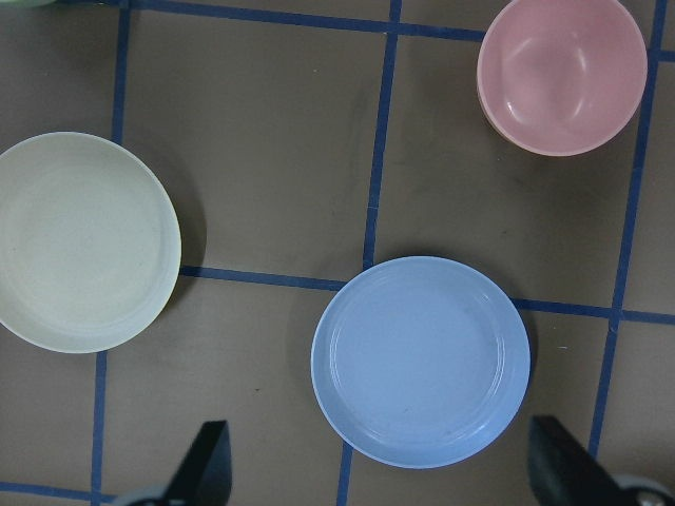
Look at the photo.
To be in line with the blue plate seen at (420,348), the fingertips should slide six centimetres right.
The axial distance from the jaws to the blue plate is thirty centimetres.
